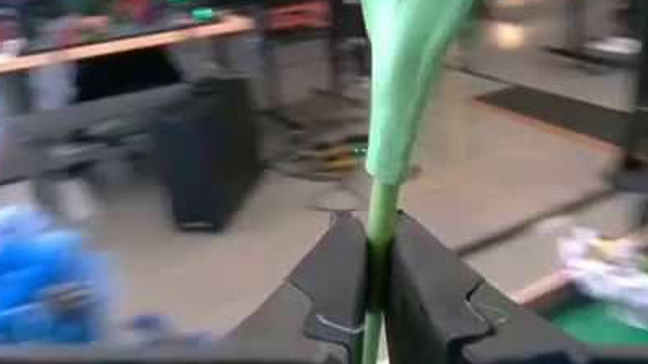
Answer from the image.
1. Is point 238,33 nearer than 6.2 ft to the camera or not?
no
2. From the camera's point of view, is point 17,186 or point 500,299 farther away?
point 17,186
3. how far apart point 451,158 and point 533,236
Measure in feet.
2.6 ft
